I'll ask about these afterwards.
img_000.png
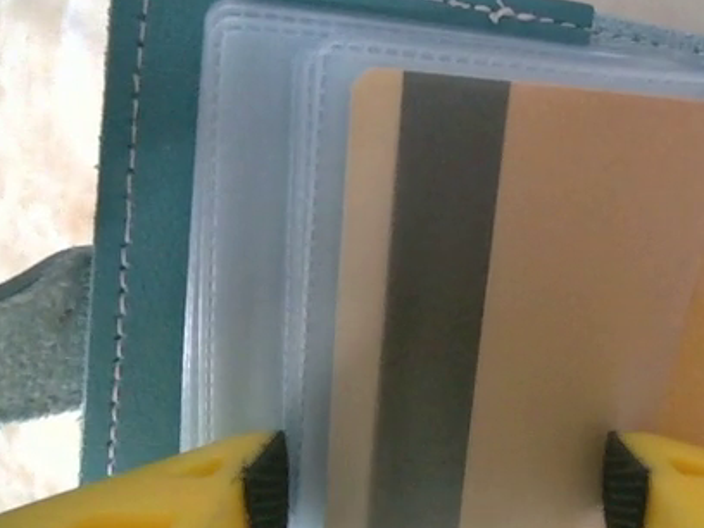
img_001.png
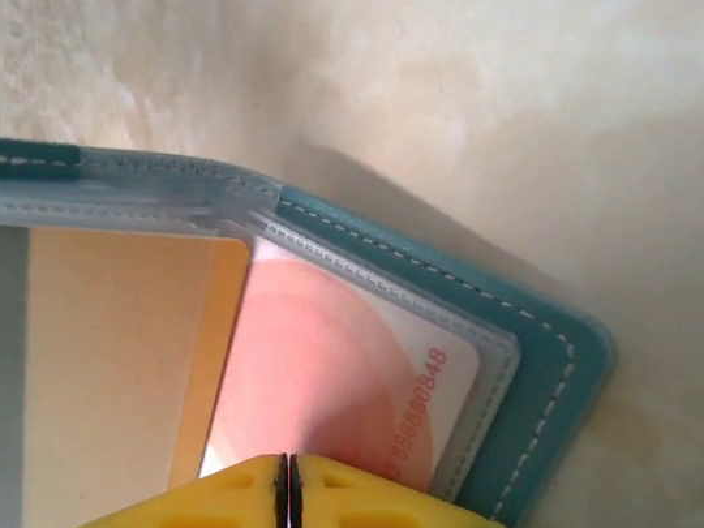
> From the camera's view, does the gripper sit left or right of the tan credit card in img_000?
left
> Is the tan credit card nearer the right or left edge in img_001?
left
